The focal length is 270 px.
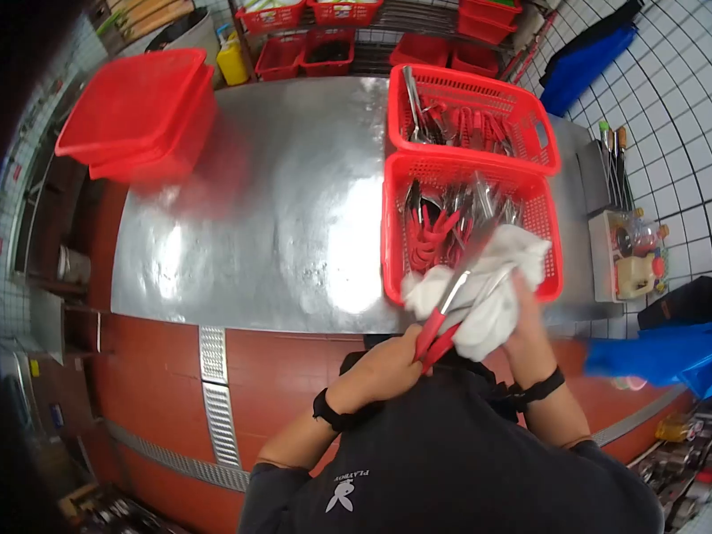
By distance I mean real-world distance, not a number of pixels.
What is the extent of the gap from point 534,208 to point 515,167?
12.6cm

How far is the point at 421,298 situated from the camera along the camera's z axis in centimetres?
34.7

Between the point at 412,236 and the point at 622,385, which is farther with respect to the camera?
the point at 622,385

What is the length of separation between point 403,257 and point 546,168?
18.49 inches

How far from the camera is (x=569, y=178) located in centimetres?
72.2

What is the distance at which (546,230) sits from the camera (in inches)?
22.64

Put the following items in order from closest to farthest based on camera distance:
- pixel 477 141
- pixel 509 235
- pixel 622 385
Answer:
pixel 509 235 → pixel 477 141 → pixel 622 385

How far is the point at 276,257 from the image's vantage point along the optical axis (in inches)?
26.58

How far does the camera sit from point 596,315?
2.068ft

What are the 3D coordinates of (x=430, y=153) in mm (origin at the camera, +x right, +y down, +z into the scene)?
(159, -256, 562)

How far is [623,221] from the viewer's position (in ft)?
1.800

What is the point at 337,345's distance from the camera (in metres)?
1.375

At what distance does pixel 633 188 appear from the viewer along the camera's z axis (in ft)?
1.894

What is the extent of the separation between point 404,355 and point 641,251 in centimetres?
82.5

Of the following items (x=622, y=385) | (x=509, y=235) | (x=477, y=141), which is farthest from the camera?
(x=622, y=385)

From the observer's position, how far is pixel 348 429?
346 millimetres

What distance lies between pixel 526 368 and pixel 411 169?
0.493m

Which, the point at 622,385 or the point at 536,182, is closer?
the point at 536,182

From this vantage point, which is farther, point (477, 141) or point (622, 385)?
point (622, 385)

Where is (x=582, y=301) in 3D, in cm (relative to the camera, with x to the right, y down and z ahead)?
(67.2, 10.2, 60.9)

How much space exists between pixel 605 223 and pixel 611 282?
197 mm

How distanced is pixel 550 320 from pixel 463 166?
49.2 cm

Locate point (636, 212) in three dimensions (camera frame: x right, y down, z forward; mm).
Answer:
(818, -179, 473)
